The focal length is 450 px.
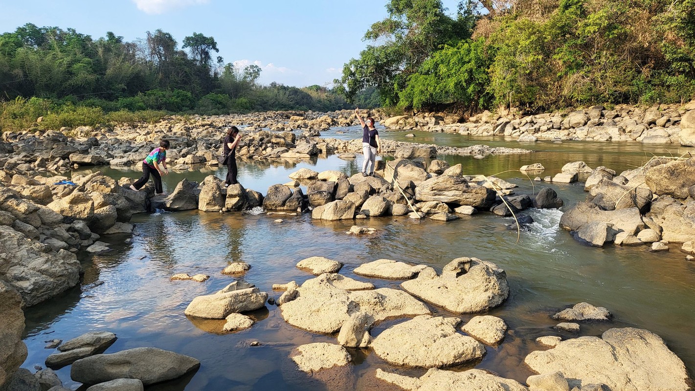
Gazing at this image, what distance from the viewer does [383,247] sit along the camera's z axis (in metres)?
8.37

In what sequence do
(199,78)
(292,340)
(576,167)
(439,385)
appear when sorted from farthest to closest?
(199,78) > (576,167) > (292,340) > (439,385)

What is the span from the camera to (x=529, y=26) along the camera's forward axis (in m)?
29.0

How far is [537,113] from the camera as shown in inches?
1325

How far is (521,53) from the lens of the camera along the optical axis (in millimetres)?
30391

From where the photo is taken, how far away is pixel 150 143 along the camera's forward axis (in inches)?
950

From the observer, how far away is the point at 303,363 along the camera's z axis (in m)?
4.57

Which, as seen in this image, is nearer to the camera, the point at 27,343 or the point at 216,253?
the point at 27,343

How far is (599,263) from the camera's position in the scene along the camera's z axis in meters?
7.35

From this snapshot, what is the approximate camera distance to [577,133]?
26688mm

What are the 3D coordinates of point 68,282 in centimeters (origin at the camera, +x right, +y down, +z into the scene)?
(-405, 126, 655)

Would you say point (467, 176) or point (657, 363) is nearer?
point (657, 363)

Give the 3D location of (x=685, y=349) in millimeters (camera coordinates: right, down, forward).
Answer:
(3567, 1626, 4770)

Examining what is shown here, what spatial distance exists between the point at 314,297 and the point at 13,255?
4113 mm

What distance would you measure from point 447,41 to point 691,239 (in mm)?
33285

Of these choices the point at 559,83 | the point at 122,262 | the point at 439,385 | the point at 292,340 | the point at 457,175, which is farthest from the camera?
the point at 559,83

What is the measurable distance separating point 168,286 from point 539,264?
5805 mm

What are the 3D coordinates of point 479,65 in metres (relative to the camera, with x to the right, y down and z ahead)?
(10.30, -10.12, 35.28)

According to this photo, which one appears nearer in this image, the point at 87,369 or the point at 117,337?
the point at 87,369

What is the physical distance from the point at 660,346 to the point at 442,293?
2395 mm

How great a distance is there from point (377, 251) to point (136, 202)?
670cm

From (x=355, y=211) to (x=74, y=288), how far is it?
19.4 ft

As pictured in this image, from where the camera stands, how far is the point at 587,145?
23.1m
